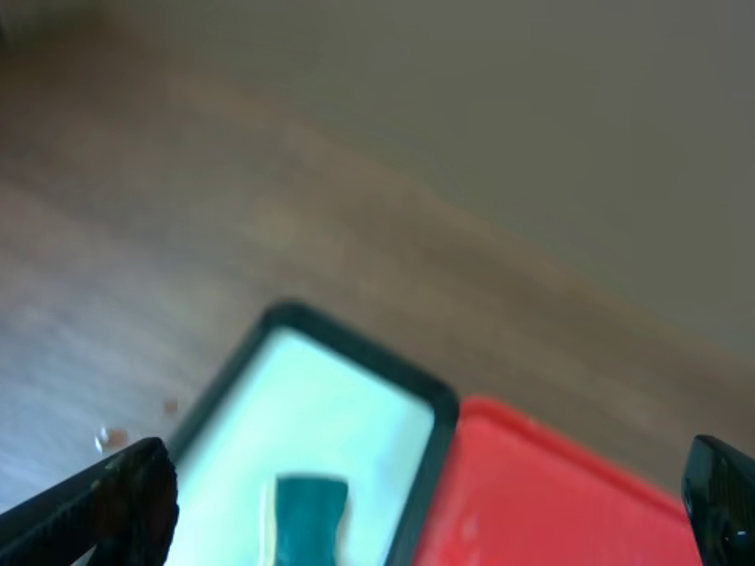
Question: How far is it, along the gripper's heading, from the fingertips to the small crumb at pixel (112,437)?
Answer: 0.201 meters

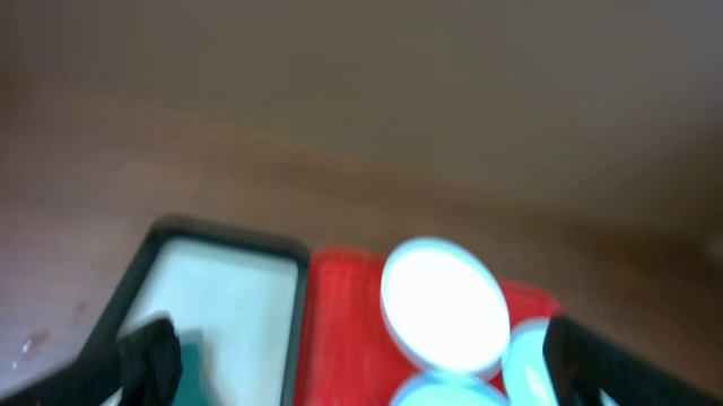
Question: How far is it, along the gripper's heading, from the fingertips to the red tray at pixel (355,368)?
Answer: 0.217 meters

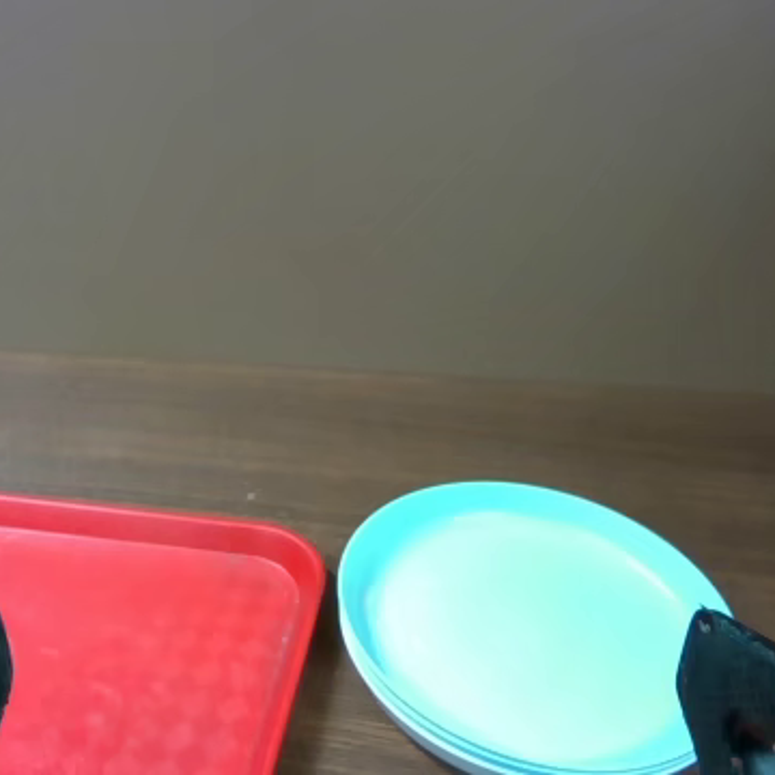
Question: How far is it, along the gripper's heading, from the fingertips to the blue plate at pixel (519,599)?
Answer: 0.208 meters

